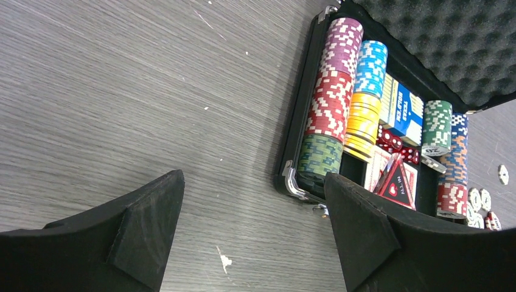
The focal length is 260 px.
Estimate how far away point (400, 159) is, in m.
0.297
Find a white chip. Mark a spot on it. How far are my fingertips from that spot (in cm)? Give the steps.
Where the fingertips would meet: pixel (252, 179), depth ≈ 14.9 cm
White chip: pixel (484, 194), depth ≈ 46.5 cm
Forward = object depth − fingertip depth = 46.5 − 14.9 = 31.6 cm
Right of the fingertips ≈ 40.9 cm
Down from the fingertips ≈ 6.7 cm
Straight-line distance = √(forward² + right² + down²) = √(31.6² + 40.9² + 6.7²) = 52.1 cm
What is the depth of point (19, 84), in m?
0.164
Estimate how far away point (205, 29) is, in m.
0.235
